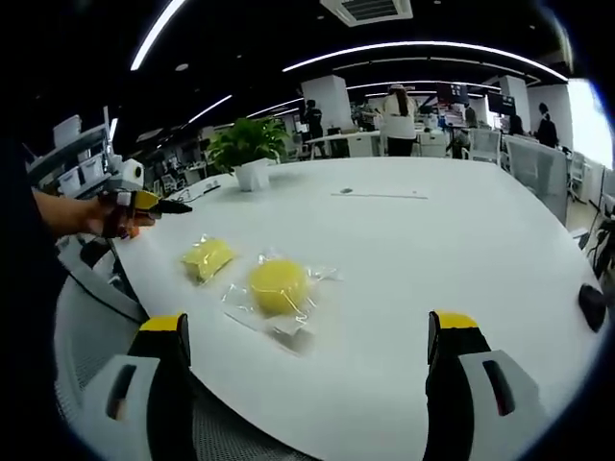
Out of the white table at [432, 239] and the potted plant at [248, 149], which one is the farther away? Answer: The potted plant.
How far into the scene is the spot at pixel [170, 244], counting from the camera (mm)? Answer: 544 millimetres.
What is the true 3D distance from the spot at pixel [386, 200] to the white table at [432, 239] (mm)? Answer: 249 millimetres.
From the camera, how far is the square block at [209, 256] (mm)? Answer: 357 millimetres.
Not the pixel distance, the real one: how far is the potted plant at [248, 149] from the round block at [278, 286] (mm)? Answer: 696 millimetres.
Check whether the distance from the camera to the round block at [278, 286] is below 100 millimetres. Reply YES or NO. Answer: NO.
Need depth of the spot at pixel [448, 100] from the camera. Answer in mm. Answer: 2087 millimetres.
